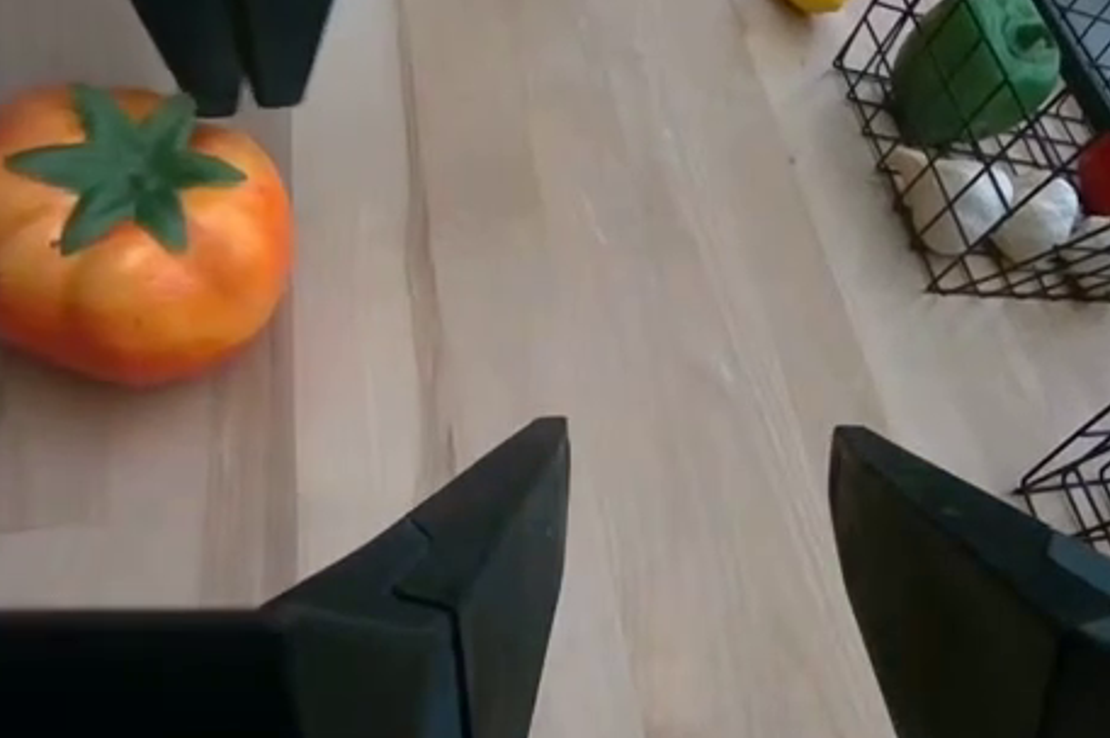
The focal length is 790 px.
I need to know whether the whitish garlic bulb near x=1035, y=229 is too wide for fingers that open to 63 millimetres. Is it? Write 1 for yes and 0 for no. Answer: 0
Determine whether the whitish garlic bulb must move left or right to become horizontally centred in the image. Answer: left
